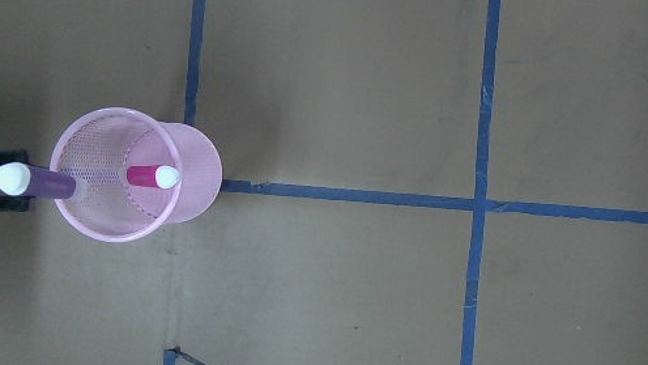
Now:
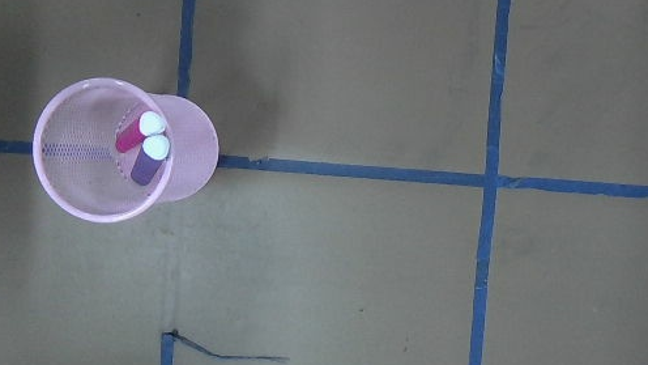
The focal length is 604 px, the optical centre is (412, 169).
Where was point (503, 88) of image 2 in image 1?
[491, 117]
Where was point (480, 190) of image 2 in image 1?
[469, 213]
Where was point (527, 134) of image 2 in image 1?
[513, 160]
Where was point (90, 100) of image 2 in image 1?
[103, 127]
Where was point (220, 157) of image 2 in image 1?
[223, 182]
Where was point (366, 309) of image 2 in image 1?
[360, 327]
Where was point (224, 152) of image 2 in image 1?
[227, 177]
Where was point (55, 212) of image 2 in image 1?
[64, 234]
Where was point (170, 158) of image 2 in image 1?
[177, 182]
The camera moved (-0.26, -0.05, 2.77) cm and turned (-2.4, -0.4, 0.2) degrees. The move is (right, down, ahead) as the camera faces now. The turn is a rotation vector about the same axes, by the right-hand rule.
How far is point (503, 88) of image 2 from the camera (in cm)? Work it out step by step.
Match in image 1: (491, 117)
Lens distortion: small
With the camera's turn undone = (491, 117) rotated by (2.4, 0.4, -0.2) degrees = (495, 91)
Shift in x = 495 − 503 = -8 px, too small to triangulate
Estimated depth ≈ 47.1 cm
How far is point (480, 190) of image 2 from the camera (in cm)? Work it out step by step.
Match in image 1: (469, 213)
Lens distortion: small
With the camera's turn undone = (469, 213) rotated by (2.4, 0.4, -0.2) degrees = (473, 187)
Shift in x = 473 − 480 = -7 px, too small to triangulate
Estimated depth ≈ 47.6 cm
